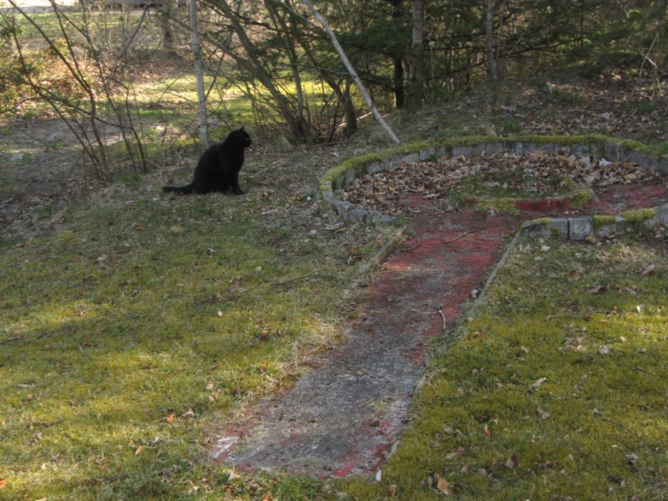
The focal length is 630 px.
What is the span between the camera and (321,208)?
870 centimetres

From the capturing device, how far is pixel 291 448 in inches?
158

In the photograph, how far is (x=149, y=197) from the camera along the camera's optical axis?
10.1 metres

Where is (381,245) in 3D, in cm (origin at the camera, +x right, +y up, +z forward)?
(53, 6, 705)

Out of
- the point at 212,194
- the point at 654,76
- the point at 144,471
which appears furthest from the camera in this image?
the point at 654,76

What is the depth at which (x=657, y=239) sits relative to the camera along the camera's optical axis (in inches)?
263

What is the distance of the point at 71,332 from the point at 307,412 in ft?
9.69

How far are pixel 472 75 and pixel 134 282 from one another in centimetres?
904

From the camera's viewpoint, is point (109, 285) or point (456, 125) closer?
point (109, 285)

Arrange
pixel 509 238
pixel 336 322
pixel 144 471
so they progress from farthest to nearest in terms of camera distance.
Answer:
pixel 509 238
pixel 336 322
pixel 144 471

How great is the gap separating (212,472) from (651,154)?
25.1 ft

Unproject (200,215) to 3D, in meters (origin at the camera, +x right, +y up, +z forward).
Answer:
(-1.91, 0.51, 9.05)

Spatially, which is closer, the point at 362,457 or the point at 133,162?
the point at 362,457

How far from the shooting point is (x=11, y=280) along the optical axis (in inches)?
308

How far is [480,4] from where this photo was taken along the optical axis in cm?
1215

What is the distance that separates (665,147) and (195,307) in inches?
273

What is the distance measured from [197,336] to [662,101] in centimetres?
938

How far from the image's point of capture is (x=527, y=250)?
6473mm

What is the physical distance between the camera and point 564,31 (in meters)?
12.2

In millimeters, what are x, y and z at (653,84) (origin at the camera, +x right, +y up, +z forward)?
(5716, 2966, 11273)

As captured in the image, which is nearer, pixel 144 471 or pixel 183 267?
pixel 144 471

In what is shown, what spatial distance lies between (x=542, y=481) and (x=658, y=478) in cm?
60

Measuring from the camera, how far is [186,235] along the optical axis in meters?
8.45
